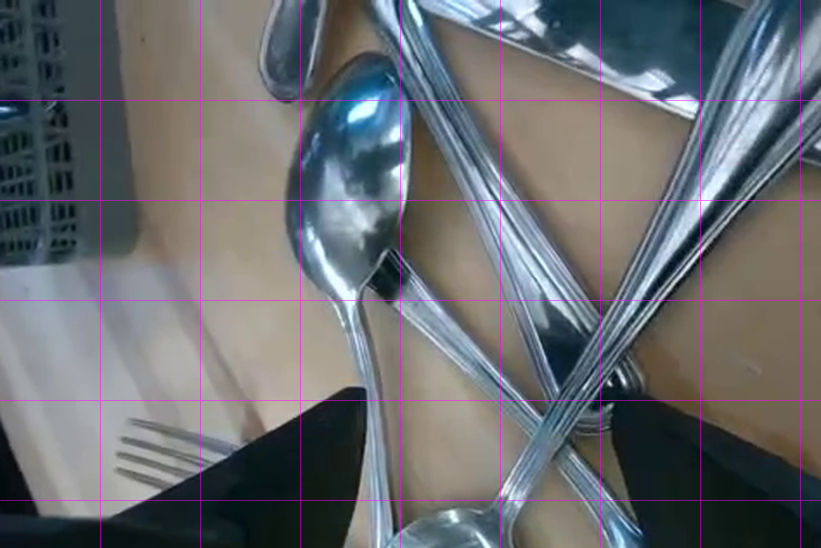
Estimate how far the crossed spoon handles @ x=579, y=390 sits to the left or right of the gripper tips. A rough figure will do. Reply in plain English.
Close to 2cm right.
